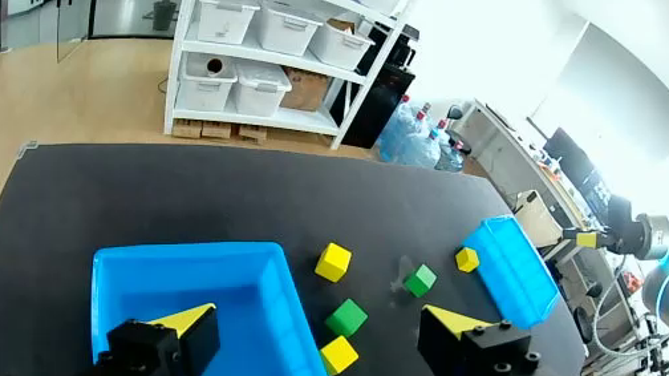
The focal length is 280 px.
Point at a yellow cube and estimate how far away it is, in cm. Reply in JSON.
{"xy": [333, 265], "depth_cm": 31.7}
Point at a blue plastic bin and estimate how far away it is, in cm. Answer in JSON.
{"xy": [515, 275], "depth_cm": 38.7}
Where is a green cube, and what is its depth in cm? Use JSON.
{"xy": [348, 318], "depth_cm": 27.8}
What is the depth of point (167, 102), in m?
1.26
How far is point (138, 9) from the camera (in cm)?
180.2
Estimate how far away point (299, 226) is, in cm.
37.4
